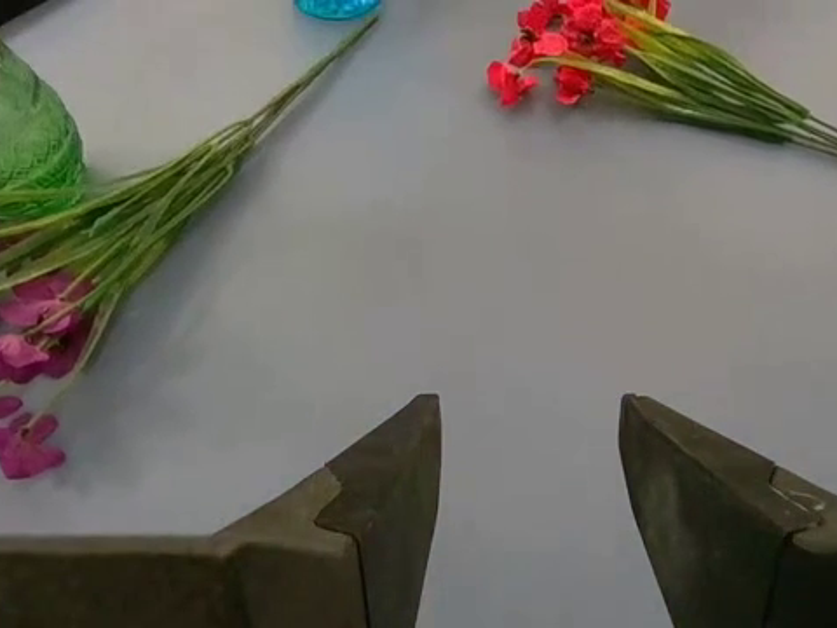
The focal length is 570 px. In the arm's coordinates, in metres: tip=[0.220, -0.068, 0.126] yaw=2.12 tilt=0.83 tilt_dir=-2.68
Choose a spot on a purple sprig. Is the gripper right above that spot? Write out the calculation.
Purple sprig: pixel (23, 316)
Where the gripper would land: (474, 518)
Error right in the image ~ -0.190 m
Error up in the image ~ 0.074 m
Image right, in the arm's axes = (cos(yaw), sin(yaw)) = (cos(2.12), sin(2.12)) = (-0.522, 0.853)
Image up, in the arm's axes = (-sin(yaw), cos(yaw)) = (-0.853, -0.522)
Move = error right * image right + error up * image up = -0.190 * (-0.522, 0.853) + 0.074 * (-0.853, -0.522) = (0.036, -0.201) m
New position = tip + move = (0.220, -0.068) + (0.036, -0.201) = (0.256, -0.269) m
Distance to move = sqrt(0.036**2 + (-0.201)**2) = 0.204 m
Lined up (within 0.02 m)? 0.204 >= 0.02, so no
